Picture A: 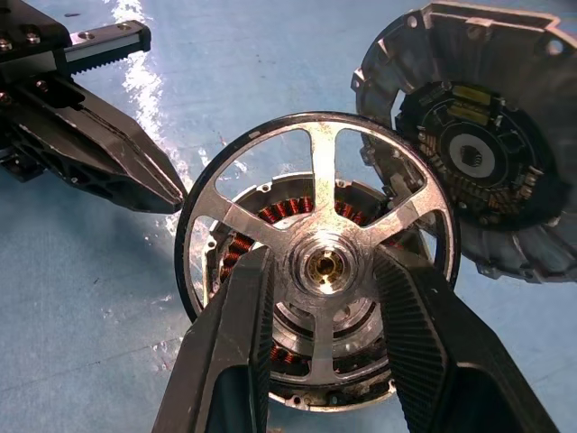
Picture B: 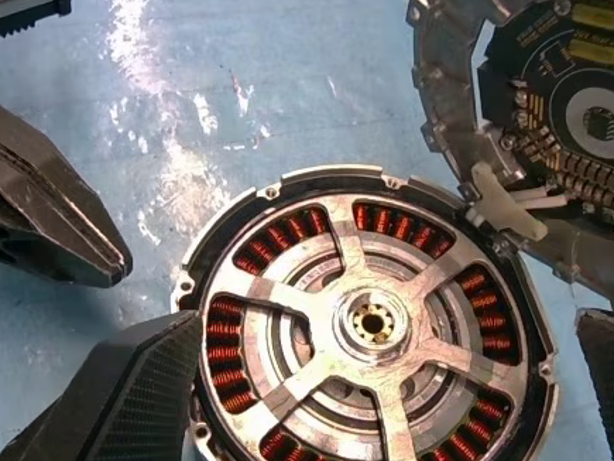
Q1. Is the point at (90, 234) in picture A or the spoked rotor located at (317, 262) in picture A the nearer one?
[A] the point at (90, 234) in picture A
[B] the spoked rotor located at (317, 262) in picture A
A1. [B]

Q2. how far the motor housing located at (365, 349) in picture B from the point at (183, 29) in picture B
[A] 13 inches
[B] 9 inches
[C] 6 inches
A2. [C]

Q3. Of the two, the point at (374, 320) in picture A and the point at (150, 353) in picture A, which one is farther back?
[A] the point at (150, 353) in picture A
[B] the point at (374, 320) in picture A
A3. [A]

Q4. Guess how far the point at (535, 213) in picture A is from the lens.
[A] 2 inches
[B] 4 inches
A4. [B]

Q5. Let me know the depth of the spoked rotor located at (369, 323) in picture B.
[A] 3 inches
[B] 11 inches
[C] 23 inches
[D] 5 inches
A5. [D]

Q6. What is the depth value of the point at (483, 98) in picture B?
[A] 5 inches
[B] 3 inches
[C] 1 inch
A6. [A]

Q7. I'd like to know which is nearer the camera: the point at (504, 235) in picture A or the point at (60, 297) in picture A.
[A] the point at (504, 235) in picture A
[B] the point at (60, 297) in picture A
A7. [A]

